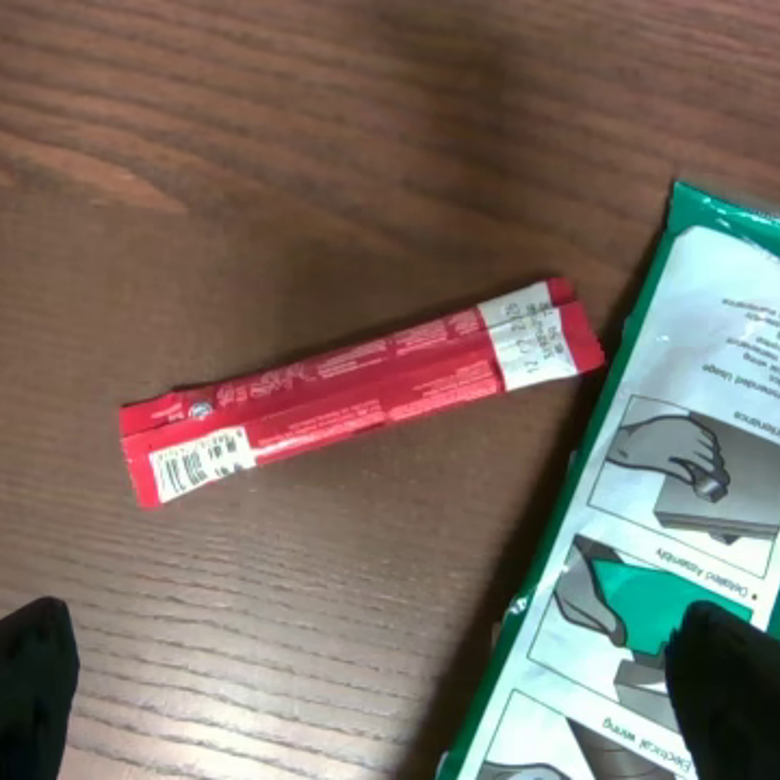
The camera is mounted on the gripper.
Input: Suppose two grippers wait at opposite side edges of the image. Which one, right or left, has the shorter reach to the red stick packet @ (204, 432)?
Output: left
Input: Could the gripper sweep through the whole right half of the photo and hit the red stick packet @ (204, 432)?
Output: no
